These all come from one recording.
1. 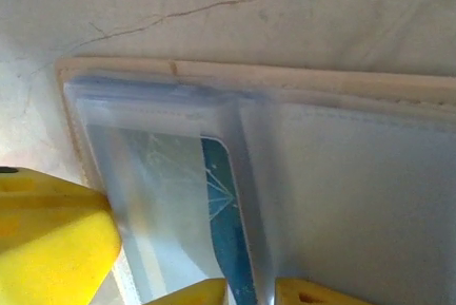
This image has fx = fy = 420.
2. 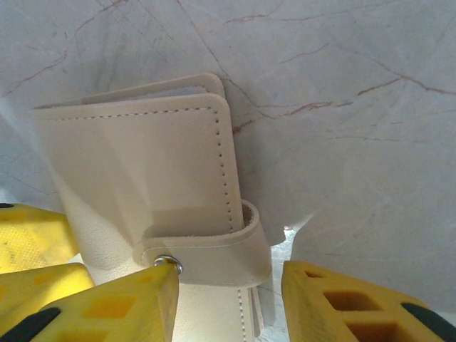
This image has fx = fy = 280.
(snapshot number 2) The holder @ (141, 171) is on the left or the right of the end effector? I'd say left.
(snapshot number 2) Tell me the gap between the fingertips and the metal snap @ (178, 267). 1.7 centimetres, roughly.
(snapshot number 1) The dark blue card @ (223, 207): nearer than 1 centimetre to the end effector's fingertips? No.
